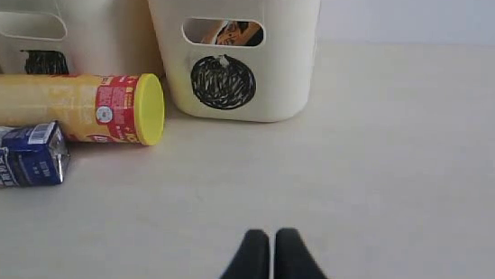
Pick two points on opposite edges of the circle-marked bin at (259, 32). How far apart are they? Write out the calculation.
Actual span ≈ 15.9 cm
Edges: (156, 32), (316, 32)
Span in the image = 316 - 156 = 160 px
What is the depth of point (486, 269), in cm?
32.6
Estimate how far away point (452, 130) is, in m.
0.472
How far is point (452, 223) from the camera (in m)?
0.362
